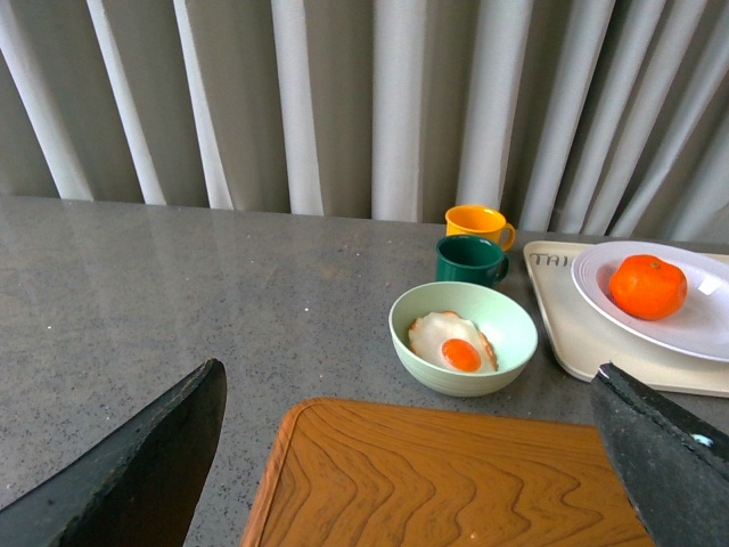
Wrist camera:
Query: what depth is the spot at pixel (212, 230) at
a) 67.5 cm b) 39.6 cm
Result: a
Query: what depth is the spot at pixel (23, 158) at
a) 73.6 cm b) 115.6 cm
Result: a
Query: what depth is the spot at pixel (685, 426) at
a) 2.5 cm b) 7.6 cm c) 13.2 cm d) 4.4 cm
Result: b
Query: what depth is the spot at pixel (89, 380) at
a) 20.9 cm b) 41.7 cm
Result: b
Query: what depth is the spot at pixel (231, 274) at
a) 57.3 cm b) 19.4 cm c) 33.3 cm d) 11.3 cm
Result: a
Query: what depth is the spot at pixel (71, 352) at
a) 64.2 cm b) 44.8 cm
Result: b
